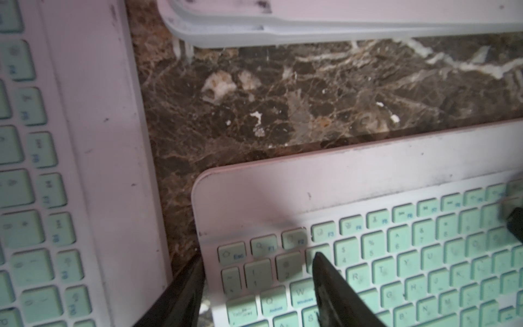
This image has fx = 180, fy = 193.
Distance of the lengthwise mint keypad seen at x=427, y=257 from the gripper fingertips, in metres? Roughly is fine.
0.10 m
